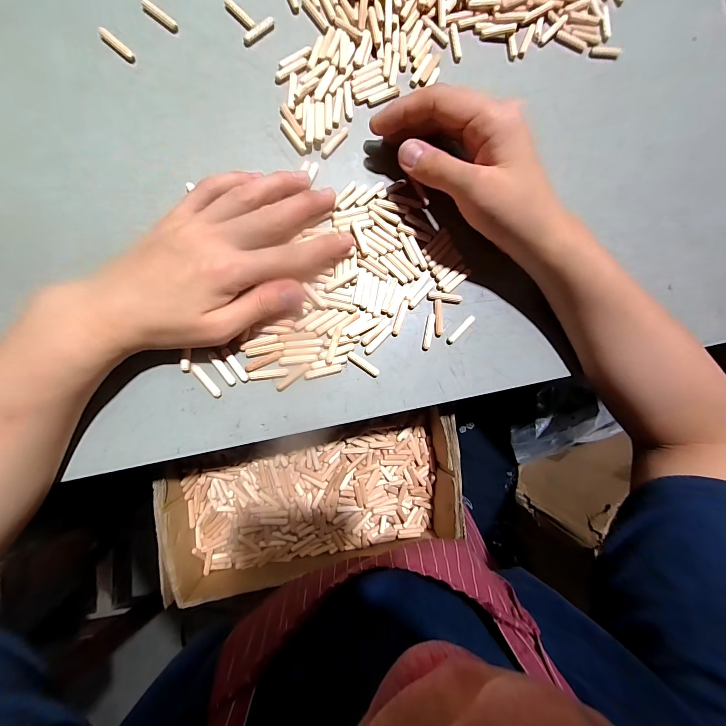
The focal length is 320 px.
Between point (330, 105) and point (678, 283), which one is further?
point (678, 283)

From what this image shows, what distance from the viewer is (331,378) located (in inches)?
10.04

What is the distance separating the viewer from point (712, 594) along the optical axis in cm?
18.9

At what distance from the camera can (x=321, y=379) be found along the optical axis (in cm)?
25.3

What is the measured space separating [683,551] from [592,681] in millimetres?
101

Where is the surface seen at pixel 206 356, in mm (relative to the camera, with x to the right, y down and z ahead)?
(-118, -5, 240)

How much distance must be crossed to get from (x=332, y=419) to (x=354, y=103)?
26.0 cm

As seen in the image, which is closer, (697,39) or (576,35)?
(576,35)

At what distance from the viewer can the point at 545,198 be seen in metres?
0.206

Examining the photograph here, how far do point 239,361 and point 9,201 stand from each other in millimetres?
199

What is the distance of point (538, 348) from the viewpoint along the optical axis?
0.922ft

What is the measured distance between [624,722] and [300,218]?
0.347 meters

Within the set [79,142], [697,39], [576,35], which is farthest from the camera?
[697,39]

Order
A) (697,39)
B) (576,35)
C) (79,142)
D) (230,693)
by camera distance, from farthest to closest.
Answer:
(697,39) → (576,35) → (79,142) → (230,693)

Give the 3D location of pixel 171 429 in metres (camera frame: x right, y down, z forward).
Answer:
(-0.144, 0.050, 0.239)

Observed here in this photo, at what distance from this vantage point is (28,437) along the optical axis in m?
0.190

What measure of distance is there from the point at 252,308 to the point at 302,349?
0.163 ft

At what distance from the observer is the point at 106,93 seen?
0.240 metres

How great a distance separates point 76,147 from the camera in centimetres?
23.6

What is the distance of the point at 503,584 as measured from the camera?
0.843 ft

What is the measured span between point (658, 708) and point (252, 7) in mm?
523

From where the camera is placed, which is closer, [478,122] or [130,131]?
[478,122]

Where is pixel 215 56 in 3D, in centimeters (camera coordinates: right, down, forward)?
(-11.7, -24.2, 25.1)
